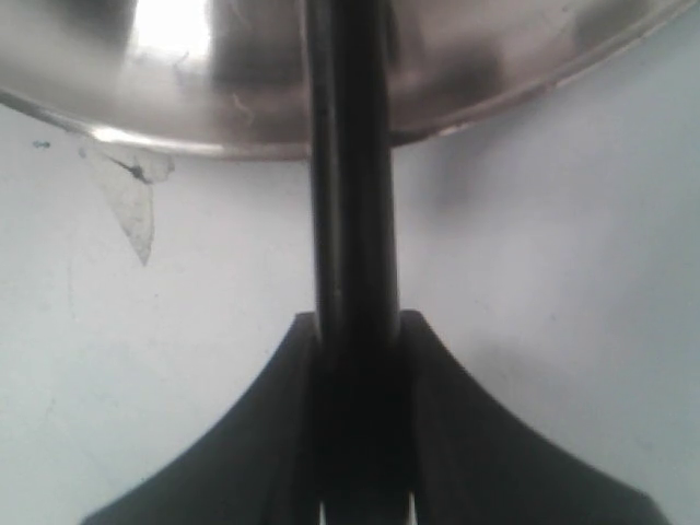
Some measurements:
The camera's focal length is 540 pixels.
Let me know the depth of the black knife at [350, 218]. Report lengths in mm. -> 98
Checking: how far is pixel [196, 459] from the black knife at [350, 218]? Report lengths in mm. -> 46
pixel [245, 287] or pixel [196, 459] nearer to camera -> pixel [196, 459]
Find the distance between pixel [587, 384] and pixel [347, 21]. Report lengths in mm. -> 99
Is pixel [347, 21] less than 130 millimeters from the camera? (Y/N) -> Y.
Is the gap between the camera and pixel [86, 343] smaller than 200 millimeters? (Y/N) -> Y.
